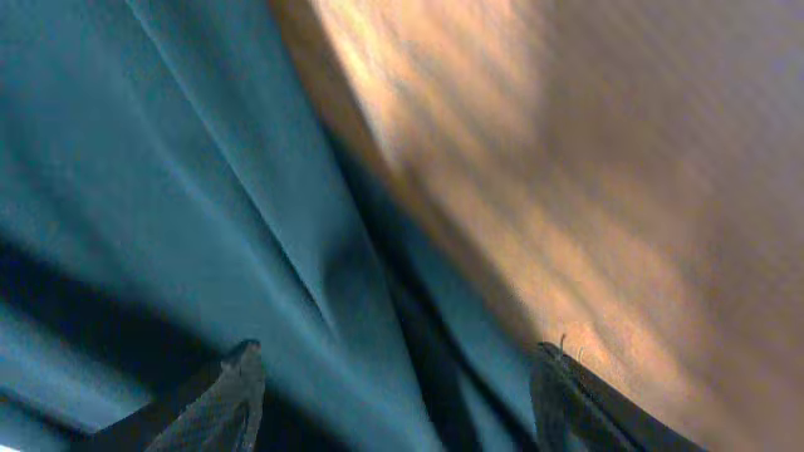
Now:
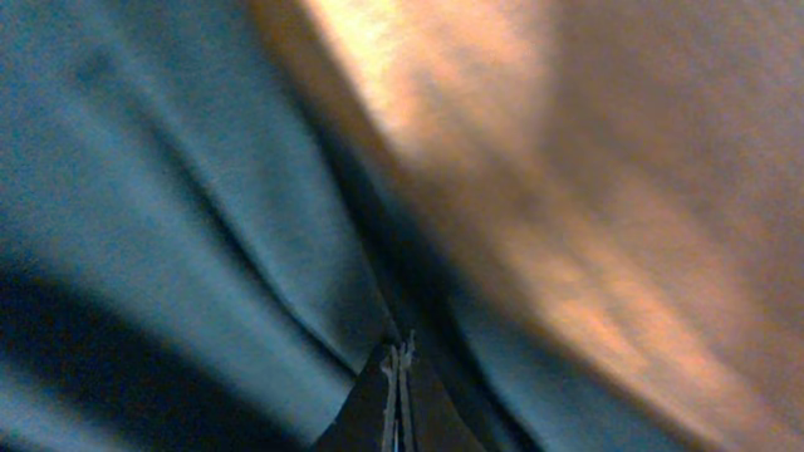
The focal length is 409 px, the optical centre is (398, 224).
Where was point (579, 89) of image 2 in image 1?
[593, 147]
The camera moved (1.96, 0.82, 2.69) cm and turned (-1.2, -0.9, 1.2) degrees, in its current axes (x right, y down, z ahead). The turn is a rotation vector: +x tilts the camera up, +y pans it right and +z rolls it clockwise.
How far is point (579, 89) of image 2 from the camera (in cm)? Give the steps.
In image 1: (593, 147)
Lens distortion: small
Corrected for the turn = (593, 147) rotated by (1.2, 0.9, -1.2) degrees = (600, 133)
Parallax in y = 133 - 89 = 44 px
Pixels from centre = 133 - 224 = -91 px
Depth = (focal length * move down - pixels from centre * move ahead) / parallax = (409 * 0.82 - (-91) * 2.69) / 44 = (335.38 - (-244.79)) / 44 = 580.17 / 44 = 13.2 cm
